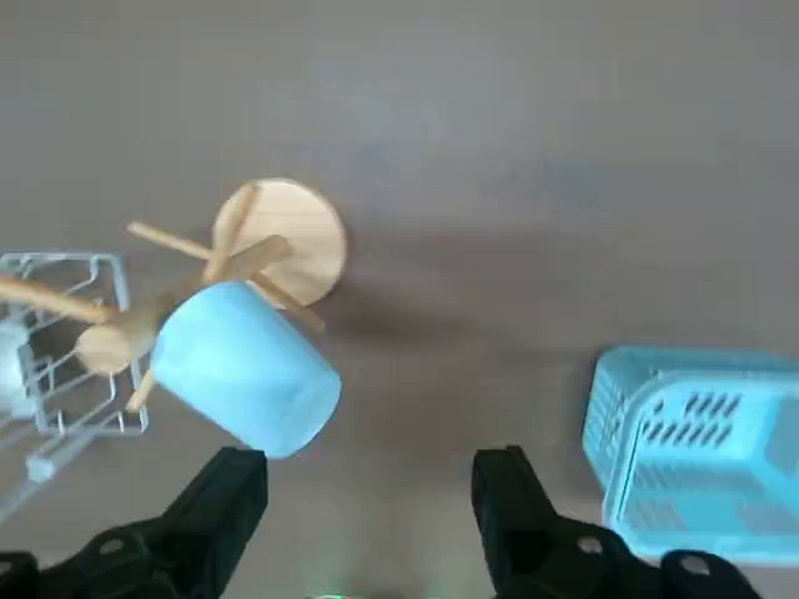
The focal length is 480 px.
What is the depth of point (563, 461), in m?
0.641
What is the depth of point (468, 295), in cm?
57.6
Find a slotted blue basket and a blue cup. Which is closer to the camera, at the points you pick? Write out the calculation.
Slotted blue basket: pixel (692, 429), depth ≈ 62.5 cm
Blue cup: pixel (229, 355), depth ≈ 25.2 cm
Compare the depths: 25.2 < 62.5
Closer: blue cup
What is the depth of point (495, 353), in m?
0.597
